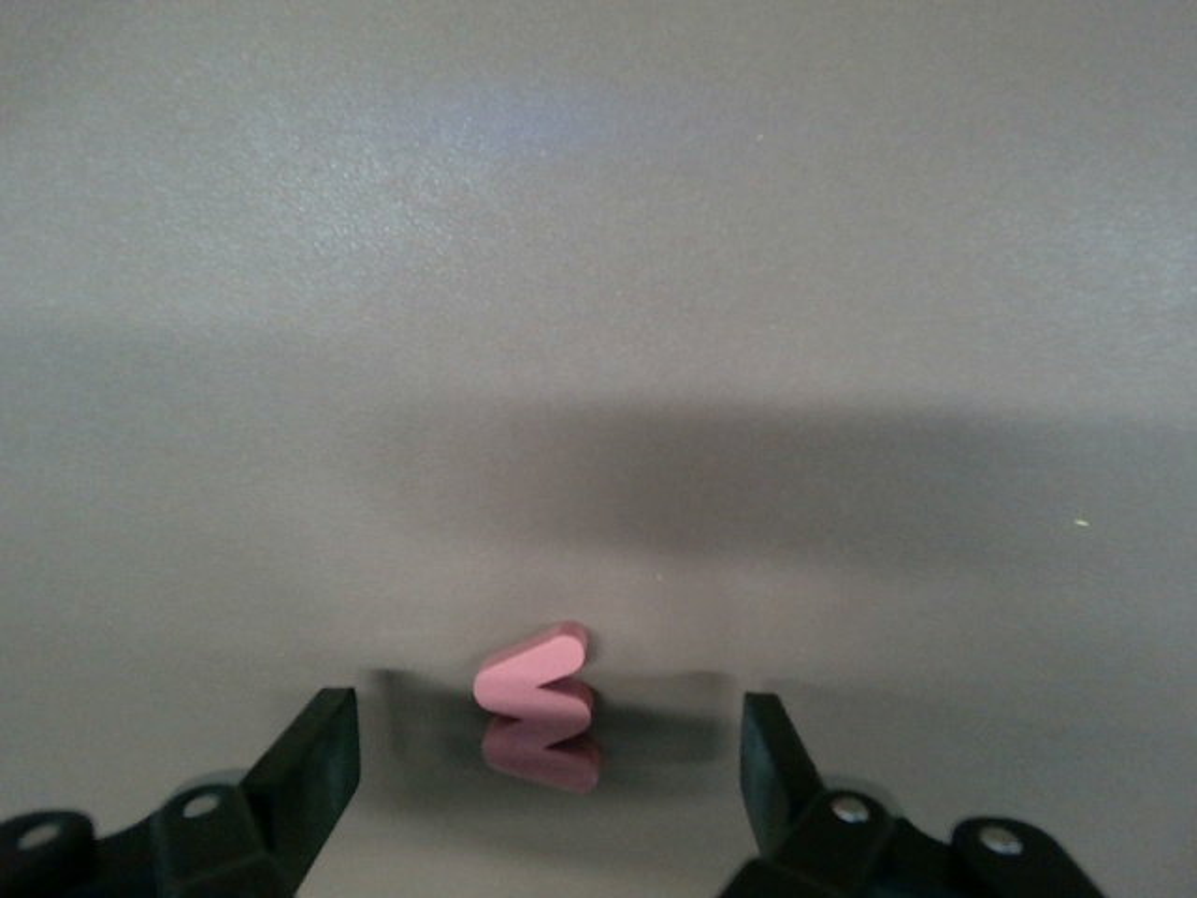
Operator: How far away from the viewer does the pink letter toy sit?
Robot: Maybe 15.1cm.
